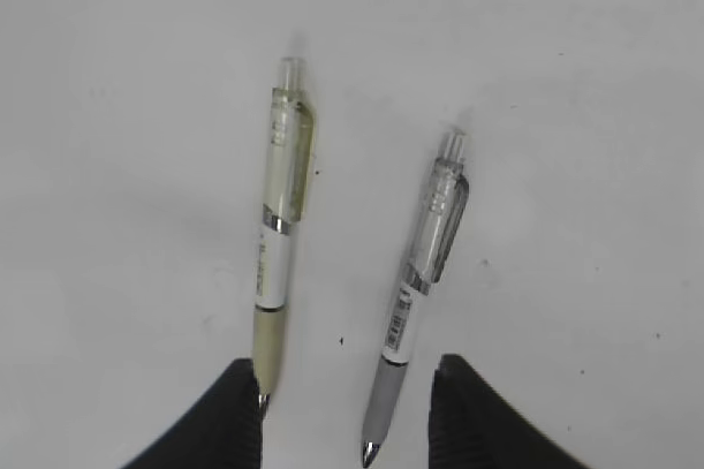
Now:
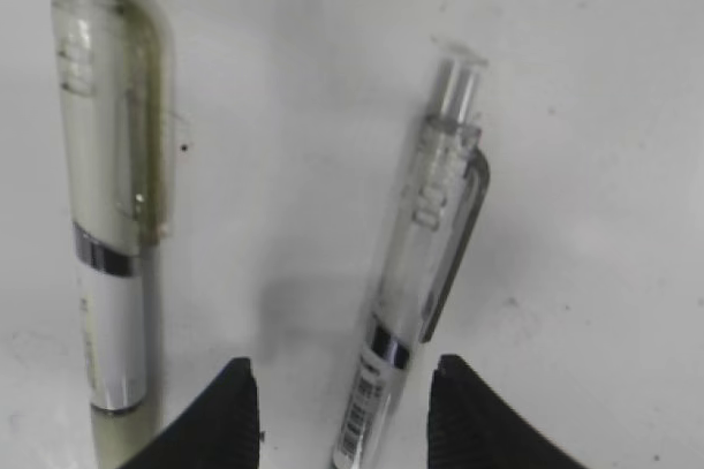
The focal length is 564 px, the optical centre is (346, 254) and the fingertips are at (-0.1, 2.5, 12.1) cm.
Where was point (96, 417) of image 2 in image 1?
[256, 312]
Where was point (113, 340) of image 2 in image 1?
[274, 267]
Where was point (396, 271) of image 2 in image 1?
[421, 238]
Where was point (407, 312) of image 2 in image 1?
[425, 262]
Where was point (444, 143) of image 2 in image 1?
[444, 171]
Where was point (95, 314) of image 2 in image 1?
[268, 253]
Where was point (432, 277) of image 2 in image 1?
[439, 241]
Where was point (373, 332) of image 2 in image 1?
[407, 273]
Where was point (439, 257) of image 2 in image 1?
[442, 230]
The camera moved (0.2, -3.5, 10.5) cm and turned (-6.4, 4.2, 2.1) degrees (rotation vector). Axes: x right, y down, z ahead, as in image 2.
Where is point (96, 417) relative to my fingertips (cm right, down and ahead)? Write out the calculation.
Match in image 1: (256, 312)
Lens distortion: small
Without the rotation = (256, 312) rotated by (6.4, -4.2, -2.1) degrees = (215, 253)
Shift in y = 253 - 417 = -164 px
Pixels from centre = 253 - 254 = -1 px
Depth = (focal length · move down - pixels from centre · move ahead) / shift = (564 · (-3.5) - (-1) · 10.5) / (-164) = (-1974 - (-10.5)) / (-164) = -1963.5 / (-164) = 12.0 cm
Right of the camera = (x - centre x) · depth / focal length = (96 - 346) · 12.0 / 564 = -5.3 cm
Down from the camera = (y - centre y) · depth / focal length = (417 - 254) · 12.0 / 564 = 3.5 cm
Offset = (right, down, depth) - fingertips = (-5.3, 3.5, 12.0) - (-0.1, 2.5, 12.1) = (-5.2, 1.0, -0.1) cm
Would closing now pinch that exact spot? no
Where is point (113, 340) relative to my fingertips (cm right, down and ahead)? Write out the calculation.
Match in image 1: (274, 267)
Lens distortion: small
Without the rotation = (274, 267) rotated by (6.4, -4.2, -2.1) degrees = (231, 207)
Shift in y = 207 - 340 = -133 px
Pixels from centre = 207 - 254 = -47 px
Depth = (focal length · move down - pixels from centre · move ahead) / shift = (564 · (-3.5) - (-47) · 10.5) / (-133) = (-1974 - (-493.5)) / (-133) = -1480.5 / (-133) = 11.1 cm
Right of the camera = (x - centre x) · depth / focal length = (113 - 346) · 11.1 / 564 = -4.6 cm
Down from the camera = (y - centre y) · depth / focal length = (340 - 254) · 11.1 / 564 = 1.7 cm
Offset = (right, down, depth) - fingertips = (-4.6, 1.7, 11.1) - (-0.1, 2.5, 12.1) = (-4.5, -0.8, -1.0) cm
Would closing now pinch that exact spot? maybe
